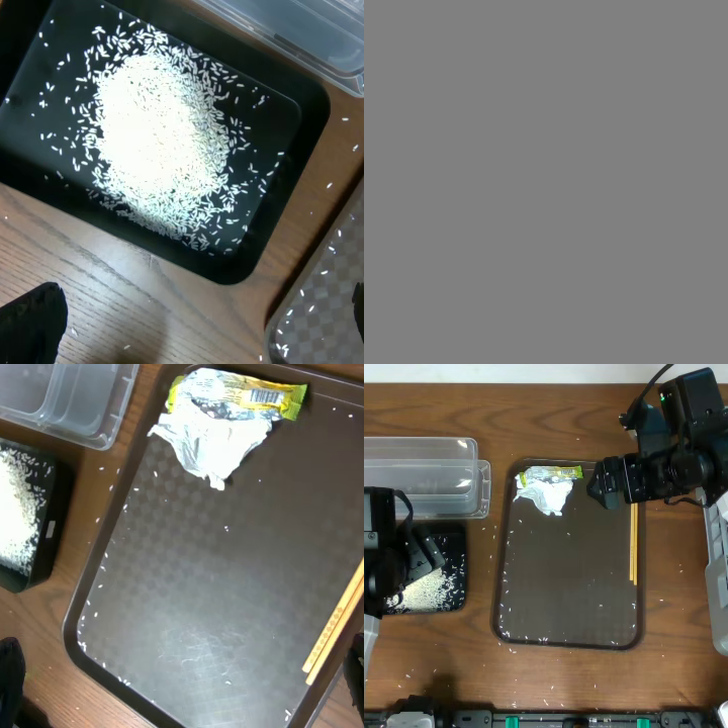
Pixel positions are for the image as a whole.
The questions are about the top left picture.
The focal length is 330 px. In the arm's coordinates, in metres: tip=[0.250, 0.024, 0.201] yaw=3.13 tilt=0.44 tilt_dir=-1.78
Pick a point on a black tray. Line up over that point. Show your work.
Black tray: at (3, 116)
Spot straight below the gripper: (185, 214)
Offset right in the image ≈ -0.162 m
Offset up in the image ≈ 0.086 m
Image right, in the arm's axes = (cos(yaw), sin(yaw)) = (cos(3.13), sin(3.13)) = (-1.000, 0.012)
Image up, in the arm's axes = (-sin(yaw), cos(yaw)) = (-0.012, -1.000)
Move = offset right × image right + offset up × image up = -0.162 × (-1.000, 0.012) + 0.086 × (-0.012, -1.000) = (0.161, -0.088) m
Target = tip + move = (0.250, 0.024) + (0.161, -0.088) = (0.411, -0.064) m
Distance to move = √(0.161² + (-0.088)²) = 0.183 m
Lined up already (within 0.02 m)? 0.183 ≥ 0.02, so no
